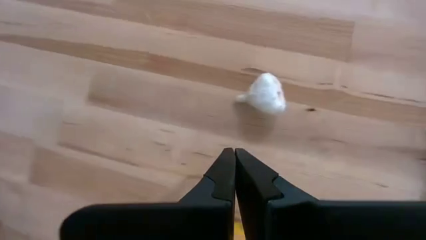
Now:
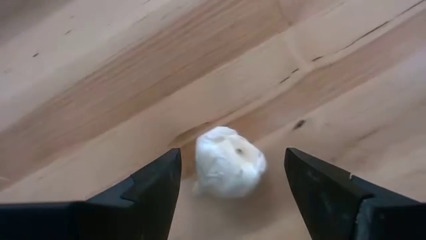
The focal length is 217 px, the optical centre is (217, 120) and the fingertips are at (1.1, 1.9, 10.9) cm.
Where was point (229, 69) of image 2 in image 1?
[298, 56]
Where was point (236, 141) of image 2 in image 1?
[277, 88]
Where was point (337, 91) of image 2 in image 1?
[341, 109]
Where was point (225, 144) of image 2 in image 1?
[274, 84]
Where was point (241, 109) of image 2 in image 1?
[288, 79]
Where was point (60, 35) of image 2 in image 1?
out of view
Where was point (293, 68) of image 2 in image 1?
[330, 82]
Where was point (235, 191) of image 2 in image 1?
[265, 104]
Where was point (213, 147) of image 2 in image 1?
[270, 80]
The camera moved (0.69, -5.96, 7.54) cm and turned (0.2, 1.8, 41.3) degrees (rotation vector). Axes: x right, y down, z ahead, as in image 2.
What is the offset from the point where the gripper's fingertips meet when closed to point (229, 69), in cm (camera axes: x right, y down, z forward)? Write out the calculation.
Match in image 1: (298, 56)
Lens distortion: small
Corrected for the turn = (298, 56) rotated by (-0.2, -1.8, -41.3) degrees = (229, 22)
Shift in y = 22 − 69 = -47 px
Pixels from centre = 22 − 120 = -98 px
Depth = (focal length × move down − pixels from centre × move ahead) / shift = (217 × (-5.96) − (-98) × 7.54) / (-47) = (-1293.32 − (-738.92)) / (-47) = -554.4 / (-47) = 11.8 cm
Right of the camera = (x − centre x) × depth / focal length = (229 − 217) × 11.8 / 217 = 0.7 cm
Down from the camera = (y − centre y) × depth / focal length = (69 − 120) × 11.8 / 217 = -2.8 cm
From the fingertips = (right, down, depth) − fingertips = (0.7, -2.8, 11.8) − (1.1, 1.9, 10.9) = (-0.4, -4.7, 0.9) cm
If I closed now, would that point be between the fingertips? no
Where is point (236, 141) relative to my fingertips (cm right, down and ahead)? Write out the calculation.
Match in image 1: (277, 88)
Lens distortion: small
Corrected for the turn = (277, 88) rotated by (-0.2, -1.8, -41.3) degrees = (235, 60)
Shift in y = 60 − 141 = -81 px
Pixels from centre = 60 − 120 = -60 px
Depth = (focal length × move down − pixels from centre × move ahead) / shift = (217 × (-5.96) − (-60) × 7.54) / (-81) = (-1293.32 − (-452.4)) / (-81) = -840.92 / (-81) = 10.4 cm
Right of the camera = (x − centre x) × depth / focal length = (236 − 217) × 10.4 / 217 = 0.9 cm
Down from the camera = (y − centre y) × depth / focal length = (141 − 120) × 10.4 / 217 = 1.0 cm
From the fingertips = (right, down, depth) − fingertips = (0.9, 1.0, 10.4) − (1.1, 1.9, 10.9) = (-0.2, -0.9, -0.5) cm
If I closed now, would that point be between the fingertips? maybe
